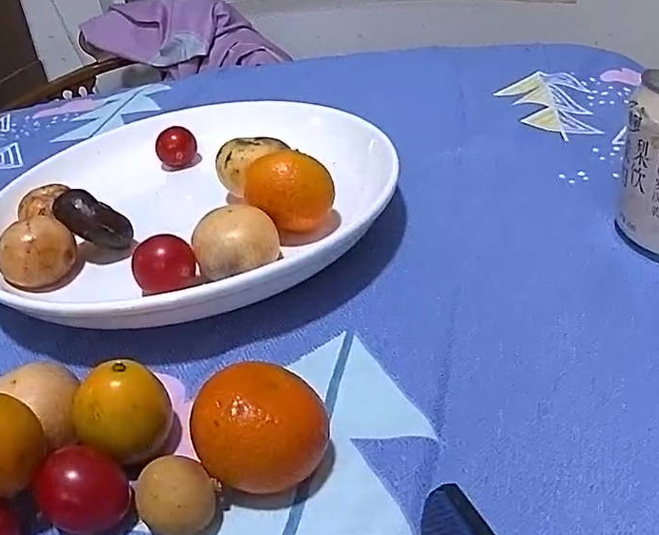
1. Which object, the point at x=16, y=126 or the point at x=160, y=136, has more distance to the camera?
point at x=16, y=126
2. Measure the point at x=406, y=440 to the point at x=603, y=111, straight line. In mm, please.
375
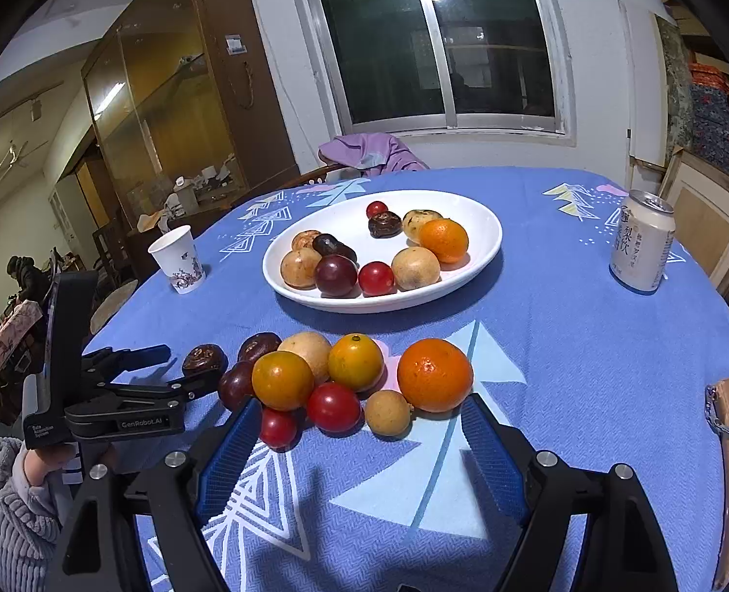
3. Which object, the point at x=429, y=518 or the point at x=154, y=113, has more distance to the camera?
point at x=154, y=113
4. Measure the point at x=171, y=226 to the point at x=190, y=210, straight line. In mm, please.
147
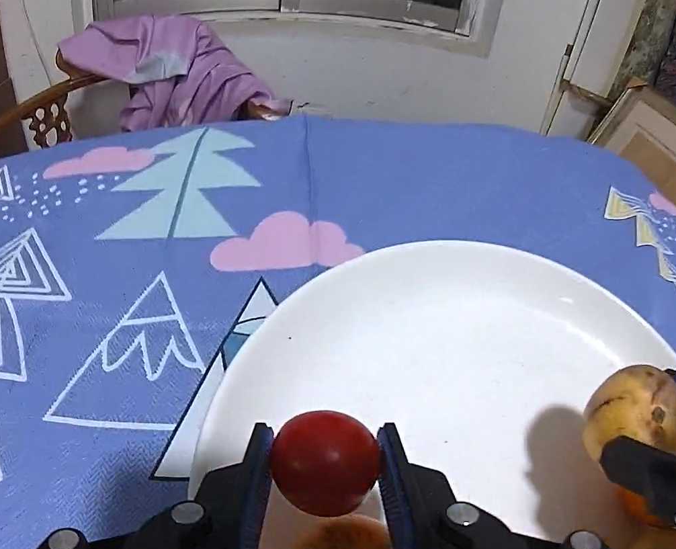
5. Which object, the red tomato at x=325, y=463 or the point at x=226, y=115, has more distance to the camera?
point at x=226, y=115
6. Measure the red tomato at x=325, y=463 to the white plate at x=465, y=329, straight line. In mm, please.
121
